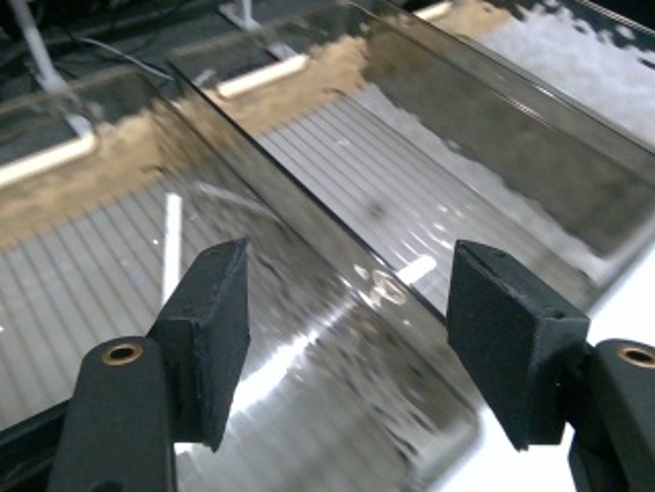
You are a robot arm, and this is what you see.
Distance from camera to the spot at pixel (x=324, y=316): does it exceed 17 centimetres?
yes
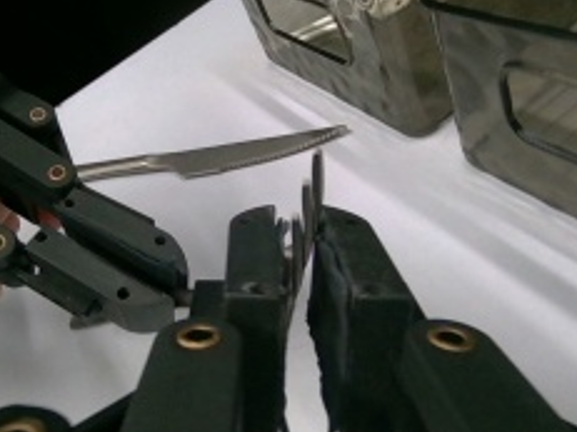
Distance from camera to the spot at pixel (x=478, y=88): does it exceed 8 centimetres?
yes
